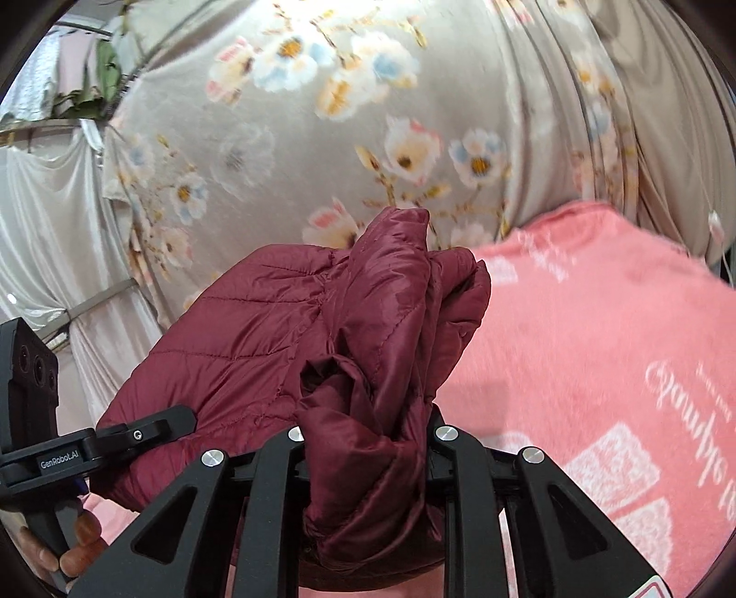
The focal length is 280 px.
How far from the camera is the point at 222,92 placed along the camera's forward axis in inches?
21.21

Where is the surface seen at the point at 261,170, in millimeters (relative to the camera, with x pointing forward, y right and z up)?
(658, -288, 371)

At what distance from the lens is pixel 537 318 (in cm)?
43.2

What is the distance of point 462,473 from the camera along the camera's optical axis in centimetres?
6.1

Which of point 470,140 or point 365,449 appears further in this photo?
point 470,140

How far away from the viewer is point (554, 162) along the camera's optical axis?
59.6 cm

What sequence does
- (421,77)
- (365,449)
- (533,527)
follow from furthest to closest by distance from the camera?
(421,77) → (365,449) → (533,527)

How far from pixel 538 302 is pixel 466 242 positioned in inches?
14.80

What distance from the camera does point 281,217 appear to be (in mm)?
728

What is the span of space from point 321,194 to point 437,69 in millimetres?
473

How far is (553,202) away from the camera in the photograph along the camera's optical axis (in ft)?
2.155

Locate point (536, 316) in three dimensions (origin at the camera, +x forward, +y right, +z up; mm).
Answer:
(438, 290, -12)

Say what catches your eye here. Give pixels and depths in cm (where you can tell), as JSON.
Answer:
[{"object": "jacket", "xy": [256, 340]}, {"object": "white drape", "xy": [41, 229]}, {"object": "grey floral curtain", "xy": [322, 138], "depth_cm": 62.2}, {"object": "pink blanket", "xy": [598, 345], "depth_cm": 30.8}]

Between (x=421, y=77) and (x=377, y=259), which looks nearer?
(x=377, y=259)

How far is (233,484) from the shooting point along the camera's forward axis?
0.062 meters

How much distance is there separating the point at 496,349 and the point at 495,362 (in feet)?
0.107

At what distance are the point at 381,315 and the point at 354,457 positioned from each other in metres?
0.054

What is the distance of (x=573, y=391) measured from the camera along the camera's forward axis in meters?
0.275
